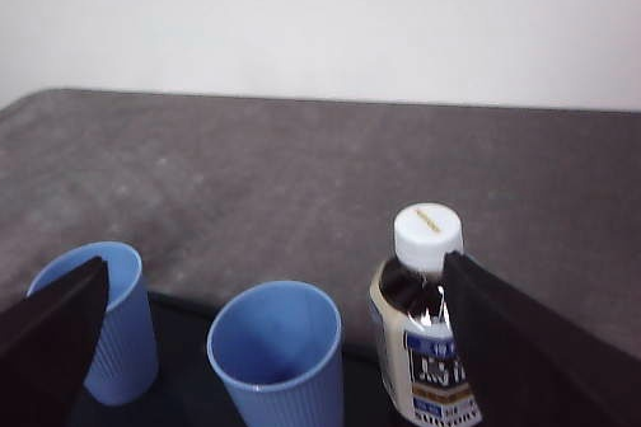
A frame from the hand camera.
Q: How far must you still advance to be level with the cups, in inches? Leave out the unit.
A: 8.5
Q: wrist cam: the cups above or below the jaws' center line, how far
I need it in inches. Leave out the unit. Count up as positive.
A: -8.7
